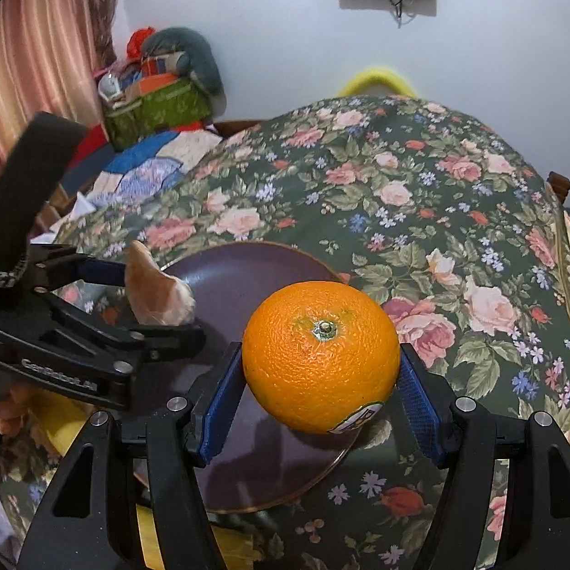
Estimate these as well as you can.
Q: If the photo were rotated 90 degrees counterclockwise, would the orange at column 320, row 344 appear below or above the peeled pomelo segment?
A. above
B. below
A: A
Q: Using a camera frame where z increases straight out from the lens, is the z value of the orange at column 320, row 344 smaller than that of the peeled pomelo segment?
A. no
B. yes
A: B
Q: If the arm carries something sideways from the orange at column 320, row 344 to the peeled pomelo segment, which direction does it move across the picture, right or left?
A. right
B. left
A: B
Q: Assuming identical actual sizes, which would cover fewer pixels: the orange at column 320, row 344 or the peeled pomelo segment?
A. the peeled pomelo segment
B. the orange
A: A
